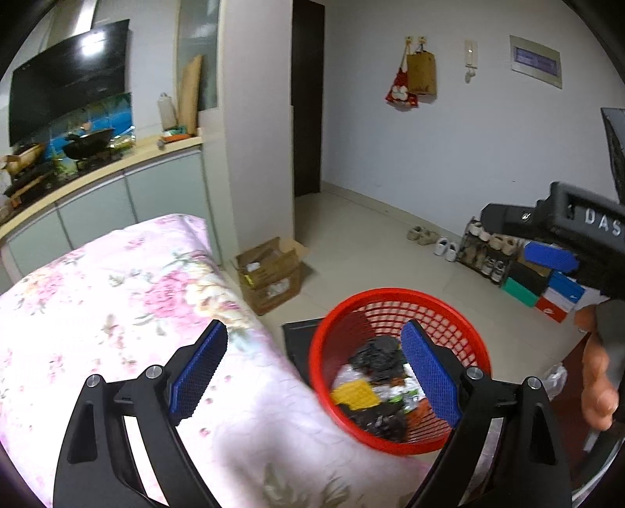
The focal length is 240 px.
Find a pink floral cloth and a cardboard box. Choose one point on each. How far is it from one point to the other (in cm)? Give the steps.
Pink floral cloth: at (113, 307), depth ≈ 22.1 cm
Cardboard box: at (274, 277), depth ≈ 104.3 cm
Difference across the image ≈ 8.5 cm
Depth difference = 104.3 − 22.1 = 82.2 cm
Straight-line distance = √(difference across the image² + depth difference²) = √(8.5² + 82.2²) = 82.6 cm
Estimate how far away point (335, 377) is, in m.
0.30
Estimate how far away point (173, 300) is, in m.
0.24
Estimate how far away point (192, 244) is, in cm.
35.5
